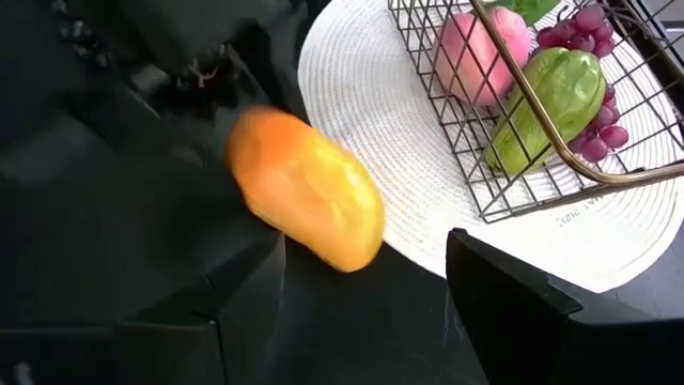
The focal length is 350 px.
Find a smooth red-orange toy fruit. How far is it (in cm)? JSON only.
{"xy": [307, 186], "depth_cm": 20.1}
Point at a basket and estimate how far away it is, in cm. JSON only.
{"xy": [569, 181], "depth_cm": 29.1}
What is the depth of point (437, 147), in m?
0.289
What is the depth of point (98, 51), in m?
0.262
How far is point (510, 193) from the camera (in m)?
0.279
